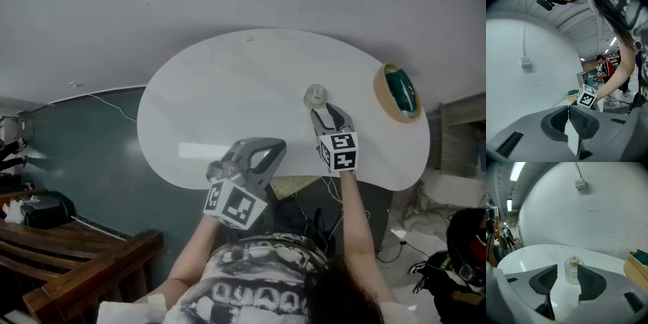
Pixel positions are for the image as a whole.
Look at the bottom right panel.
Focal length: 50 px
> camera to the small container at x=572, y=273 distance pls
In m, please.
0.132m, roughly.
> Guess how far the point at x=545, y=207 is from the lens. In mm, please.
Somewhere near 531mm.
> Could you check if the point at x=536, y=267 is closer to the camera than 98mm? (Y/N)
N
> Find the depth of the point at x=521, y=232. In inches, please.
It's about 73.7in away.
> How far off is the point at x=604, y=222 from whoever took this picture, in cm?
Looks like 27.1cm.
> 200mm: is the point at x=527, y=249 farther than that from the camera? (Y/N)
Y
